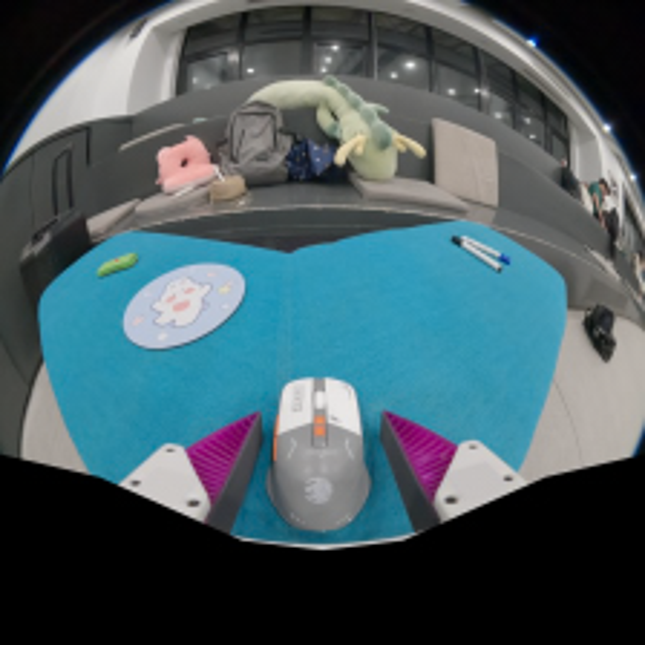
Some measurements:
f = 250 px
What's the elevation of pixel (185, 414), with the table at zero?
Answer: 0.0 in
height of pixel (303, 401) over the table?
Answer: 1.3 in
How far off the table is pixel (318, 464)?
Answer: 1.7 in
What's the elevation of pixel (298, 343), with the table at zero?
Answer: 0.0 in
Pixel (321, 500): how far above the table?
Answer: 1.5 in
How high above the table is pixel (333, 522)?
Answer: 0.9 in
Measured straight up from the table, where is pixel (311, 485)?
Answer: 1.6 in
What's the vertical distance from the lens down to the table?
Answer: 7.7 in
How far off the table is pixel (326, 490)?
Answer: 1.6 in
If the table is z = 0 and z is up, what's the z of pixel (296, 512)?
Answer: 1.1 in
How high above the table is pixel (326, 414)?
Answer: 1.4 in
